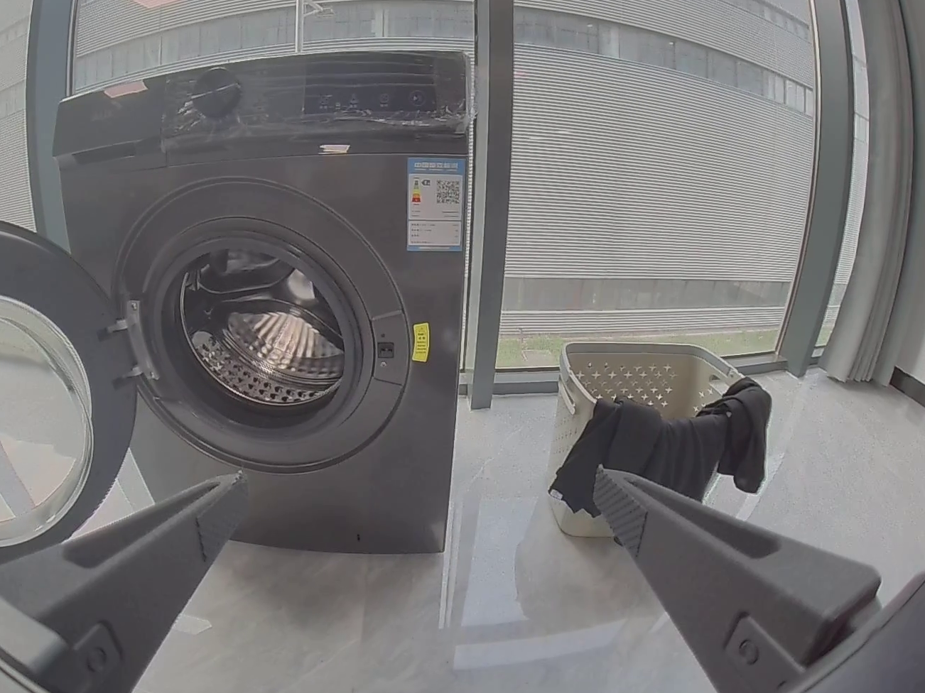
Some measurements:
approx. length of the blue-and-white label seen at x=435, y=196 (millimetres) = 107
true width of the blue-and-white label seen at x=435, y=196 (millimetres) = 66
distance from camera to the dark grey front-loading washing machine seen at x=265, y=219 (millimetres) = 423
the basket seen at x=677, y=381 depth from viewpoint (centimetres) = 74.3
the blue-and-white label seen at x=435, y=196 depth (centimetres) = 41.5
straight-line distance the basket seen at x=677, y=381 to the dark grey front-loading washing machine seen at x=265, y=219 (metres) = 0.911
